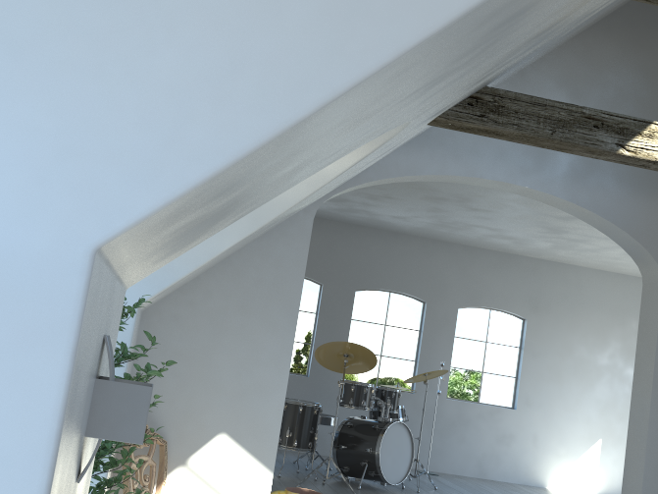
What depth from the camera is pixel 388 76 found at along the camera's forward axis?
5.05 feet

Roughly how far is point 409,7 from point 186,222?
69cm

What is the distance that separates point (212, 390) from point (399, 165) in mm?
1989

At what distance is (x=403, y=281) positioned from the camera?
11.3 m

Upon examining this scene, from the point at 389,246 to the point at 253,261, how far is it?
18.7 ft

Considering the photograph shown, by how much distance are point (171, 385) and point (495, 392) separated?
6817 millimetres

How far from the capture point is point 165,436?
5.57 meters

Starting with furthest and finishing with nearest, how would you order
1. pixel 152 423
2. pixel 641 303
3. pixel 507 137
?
pixel 641 303
pixel 152 423
pixel 507 137

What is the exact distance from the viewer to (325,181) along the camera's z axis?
4.35 metres

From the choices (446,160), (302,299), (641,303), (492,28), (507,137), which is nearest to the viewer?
(492,28)

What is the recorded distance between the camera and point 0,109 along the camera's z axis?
1.32 meters

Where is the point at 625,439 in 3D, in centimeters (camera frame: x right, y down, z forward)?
(391, 254, 1172)

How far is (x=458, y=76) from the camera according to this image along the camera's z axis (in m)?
2.68

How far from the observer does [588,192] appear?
6302 millimetres

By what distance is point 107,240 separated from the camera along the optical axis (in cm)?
135

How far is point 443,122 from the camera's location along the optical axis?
4878 millimetres

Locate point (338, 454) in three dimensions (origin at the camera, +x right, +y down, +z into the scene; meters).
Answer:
(0.10, 2.09, 8.83)

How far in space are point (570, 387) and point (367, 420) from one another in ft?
12.8

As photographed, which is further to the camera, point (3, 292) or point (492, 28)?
point (492, 28)

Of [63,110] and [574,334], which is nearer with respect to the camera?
[63,110]

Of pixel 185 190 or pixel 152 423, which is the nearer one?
pixel 185 190

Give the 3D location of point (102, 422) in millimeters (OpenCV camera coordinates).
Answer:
(-500, 387, 1910)

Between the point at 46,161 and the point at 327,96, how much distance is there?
0.45 meters
